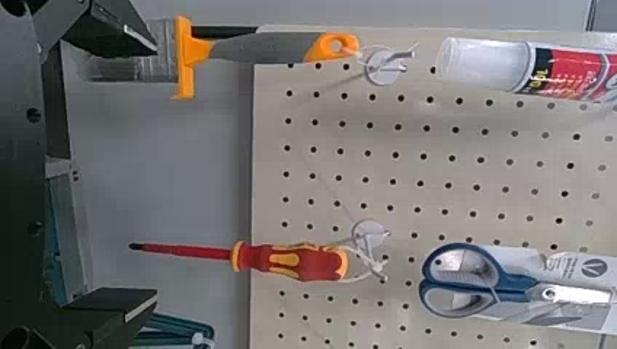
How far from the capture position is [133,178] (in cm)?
40.8

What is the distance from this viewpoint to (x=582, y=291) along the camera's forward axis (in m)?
0.334

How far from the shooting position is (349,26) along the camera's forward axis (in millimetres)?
335

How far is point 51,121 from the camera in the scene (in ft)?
1.305

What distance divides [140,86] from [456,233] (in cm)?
40.6

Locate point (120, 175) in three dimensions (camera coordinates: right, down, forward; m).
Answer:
(-0.248, -0.004, 0.409)

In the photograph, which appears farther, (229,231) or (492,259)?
(229,231)

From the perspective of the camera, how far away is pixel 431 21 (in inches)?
13.09

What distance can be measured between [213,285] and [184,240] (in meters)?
0.072

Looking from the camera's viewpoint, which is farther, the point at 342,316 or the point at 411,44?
the point at 342,316

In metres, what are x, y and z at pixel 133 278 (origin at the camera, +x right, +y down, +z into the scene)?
(-0.247, 0.140, 0.437)

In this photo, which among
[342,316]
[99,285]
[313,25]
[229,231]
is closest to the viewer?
[313,25]

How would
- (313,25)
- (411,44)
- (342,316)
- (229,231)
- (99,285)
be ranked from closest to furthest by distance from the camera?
(411,44) → (313,25) → (342,316) → (229,231) → (99,285)

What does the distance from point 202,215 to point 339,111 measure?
0.219 meters

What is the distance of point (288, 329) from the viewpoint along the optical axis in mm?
386

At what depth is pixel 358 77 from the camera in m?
0.326

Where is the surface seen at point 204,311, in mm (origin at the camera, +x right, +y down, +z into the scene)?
(-146, 184, 432)

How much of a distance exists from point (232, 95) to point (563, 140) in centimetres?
35.5

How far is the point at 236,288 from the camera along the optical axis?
0.418m

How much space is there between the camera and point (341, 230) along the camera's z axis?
0.355m

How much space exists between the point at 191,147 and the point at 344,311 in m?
0.272

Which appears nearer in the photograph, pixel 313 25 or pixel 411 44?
pixel 411 44

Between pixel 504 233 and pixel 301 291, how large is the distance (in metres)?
0.233
